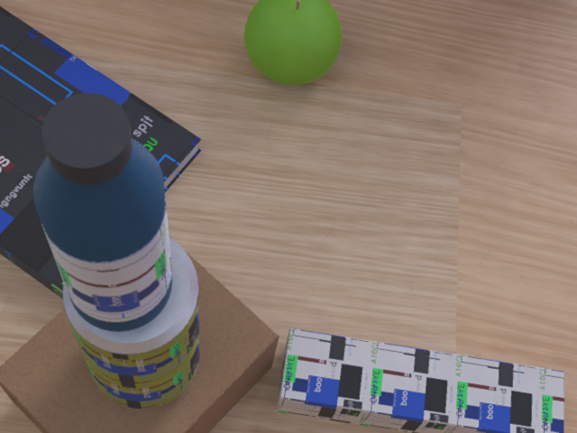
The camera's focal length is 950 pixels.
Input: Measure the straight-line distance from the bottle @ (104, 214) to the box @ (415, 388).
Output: 0.325m.
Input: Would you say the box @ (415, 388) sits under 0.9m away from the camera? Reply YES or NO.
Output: YES.
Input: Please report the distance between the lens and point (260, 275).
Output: 0.678m.
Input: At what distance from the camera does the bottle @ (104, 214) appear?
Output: 0.347m.
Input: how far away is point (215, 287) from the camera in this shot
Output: 0.595m.
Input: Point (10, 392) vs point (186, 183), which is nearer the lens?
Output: Point (10, 392).
